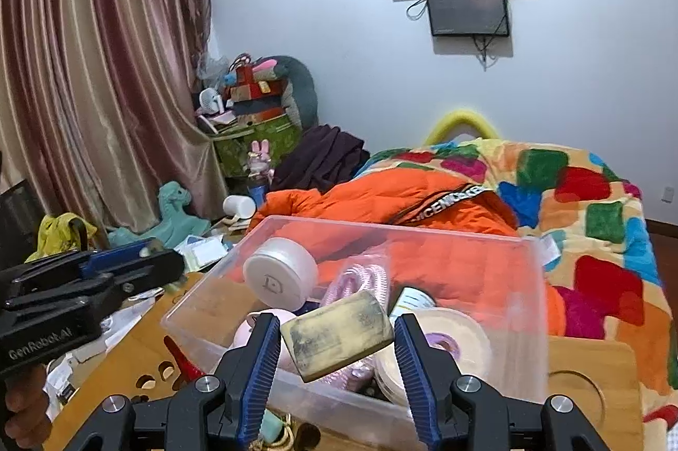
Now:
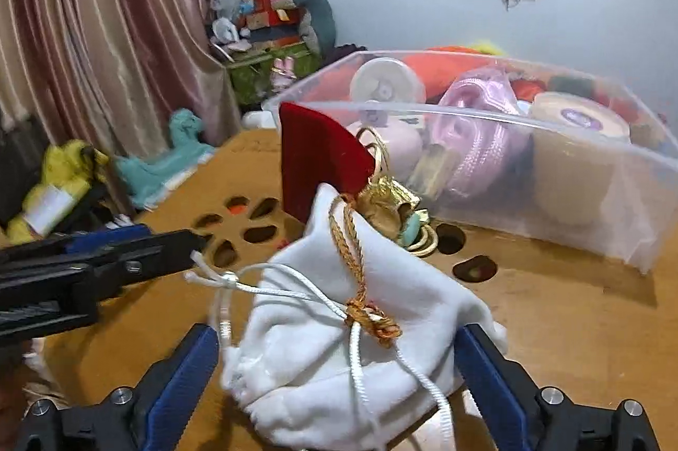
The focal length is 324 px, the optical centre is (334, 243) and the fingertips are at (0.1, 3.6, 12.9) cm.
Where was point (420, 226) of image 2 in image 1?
[282, 427]
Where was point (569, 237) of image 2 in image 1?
[414, 448]
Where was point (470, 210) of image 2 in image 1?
[329, 415]
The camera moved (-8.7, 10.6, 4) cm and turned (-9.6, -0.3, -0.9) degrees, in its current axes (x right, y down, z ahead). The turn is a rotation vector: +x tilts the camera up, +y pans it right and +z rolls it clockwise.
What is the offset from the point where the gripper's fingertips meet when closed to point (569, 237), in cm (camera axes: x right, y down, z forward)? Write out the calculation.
Same point in image 1: (414, 448)
Lens distortion: too large to triangulate
Estimated depth ≈ 15.3 cm
Right of the camera ≈ 13.7 cm
Down from the camera ≈ -0.4 cm
From the fingertips = (right, down, depth) − fingertips = (13.7, -0.4, 15.3) − (0.1, 3.6, 12.9) = (13.6, -4.0, 2.4) cm
If I closed now, would that point be between the fingertips? no
